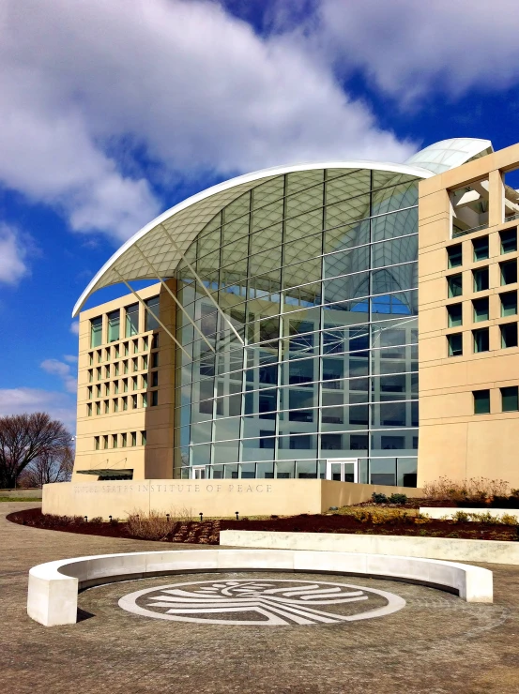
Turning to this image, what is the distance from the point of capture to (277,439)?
44.4 m

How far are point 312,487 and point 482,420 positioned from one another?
9.31m

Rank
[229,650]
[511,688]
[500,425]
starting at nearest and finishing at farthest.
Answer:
[511,688] → [229,650] → [500,425]

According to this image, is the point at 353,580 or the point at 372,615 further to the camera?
the point at 353,580

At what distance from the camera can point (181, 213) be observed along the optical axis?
48000 mm

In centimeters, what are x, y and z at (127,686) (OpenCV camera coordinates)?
(-127, 325, 706)

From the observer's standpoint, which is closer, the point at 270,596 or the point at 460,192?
the point at 270,596

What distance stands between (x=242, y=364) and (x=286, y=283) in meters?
6.15

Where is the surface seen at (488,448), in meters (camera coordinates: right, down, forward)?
(10.51, 4.67, 33.88)

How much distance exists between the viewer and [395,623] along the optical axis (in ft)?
34.1

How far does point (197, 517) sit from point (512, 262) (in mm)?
18838

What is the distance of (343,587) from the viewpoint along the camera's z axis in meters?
13.9

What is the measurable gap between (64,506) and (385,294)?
21.3 meters

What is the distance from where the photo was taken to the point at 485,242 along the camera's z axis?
36.5 meters

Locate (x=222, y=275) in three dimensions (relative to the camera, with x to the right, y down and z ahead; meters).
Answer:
(-2.56, -5.02, 51.59)

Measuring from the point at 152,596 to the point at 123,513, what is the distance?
77.7 ft

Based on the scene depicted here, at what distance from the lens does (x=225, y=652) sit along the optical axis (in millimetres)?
8523

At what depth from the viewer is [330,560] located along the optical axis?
15.6 meters

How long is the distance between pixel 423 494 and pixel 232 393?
1713cm

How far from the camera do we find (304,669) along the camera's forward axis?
776 centimetres

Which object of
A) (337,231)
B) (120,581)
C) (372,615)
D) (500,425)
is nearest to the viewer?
(372,615)

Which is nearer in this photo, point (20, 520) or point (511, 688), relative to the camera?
point (511, 688)

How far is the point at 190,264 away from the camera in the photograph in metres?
54.1
